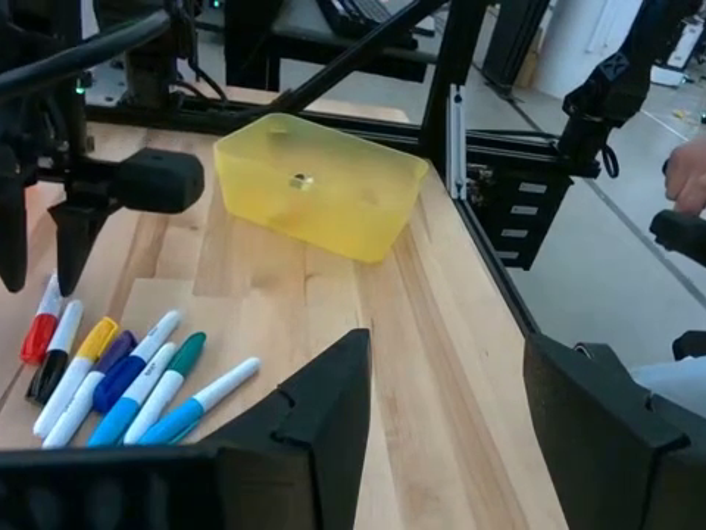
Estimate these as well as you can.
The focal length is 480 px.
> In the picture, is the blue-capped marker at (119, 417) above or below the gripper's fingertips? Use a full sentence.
The blue-capped marker at (119, 417) appears below the gripper's fingertips in the picture.
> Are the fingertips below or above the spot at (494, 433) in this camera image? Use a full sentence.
The fingertips appear above the spot at (494, 433) in the camera image.
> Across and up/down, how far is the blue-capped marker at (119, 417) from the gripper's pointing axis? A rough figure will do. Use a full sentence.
To center the blue-capped marker at (119, 417) on the tool axis, the gripper moves 18 cm to the left and 12 cm down.
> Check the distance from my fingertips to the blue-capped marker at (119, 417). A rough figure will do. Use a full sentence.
Distance from the claw tips to the blue-capped marker at (119, 417) is estimated at 25 cm.
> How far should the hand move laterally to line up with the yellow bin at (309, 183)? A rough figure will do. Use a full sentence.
The left/right displacement of the yellow bin at (309, 183) relative to the tool tip is 10 cm to the left.
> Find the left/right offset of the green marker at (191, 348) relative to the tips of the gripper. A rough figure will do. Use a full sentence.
The lateral move that lines the hand up with the green marker at (191, 348) is 16 cm to the left.
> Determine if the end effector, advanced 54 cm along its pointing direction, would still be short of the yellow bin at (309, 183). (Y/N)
N.
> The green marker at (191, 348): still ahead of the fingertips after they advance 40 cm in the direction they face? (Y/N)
N.
